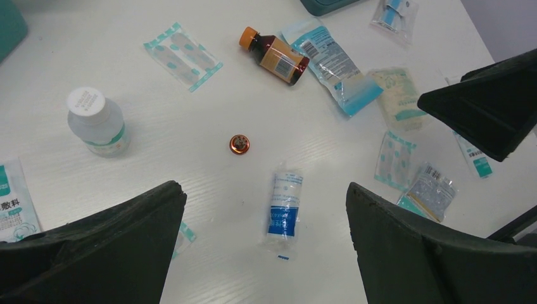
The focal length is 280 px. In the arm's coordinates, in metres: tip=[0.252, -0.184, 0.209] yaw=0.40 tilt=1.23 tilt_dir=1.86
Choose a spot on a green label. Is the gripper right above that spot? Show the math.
Green label: pixel (4, 183)
Going straight down, the gripper lands at: (218, 219)
Offset right in the picture: about -0.215 m
Offset up in the picture: about 0.025 m
Picture right, in the arm's axes = (cos(yaw), sin(yaw)) = (cos(0.40), sin(0.40)) = (0.921, 0.389)
Picture up, in the arm's axes = (-sin(yaw), cos(yaw)) = (-0.389, 0.921)
Move = offset right * picture right + offset up * picture up = -0.215 * (0.921, 0.389) + 0.025 * (-0.389, 0.921) = (-0.208, -0.061) m
New position = tip + move = (0.252, -0.184) + (-0.208, -0.061) = (0.044, -0.245) m
Length of the move = sqrt((-0.208)^2 + (-0.061)^2) = 0.217 m
Lined up (within 0.02 m)? 0.217 >= 0.02, so no
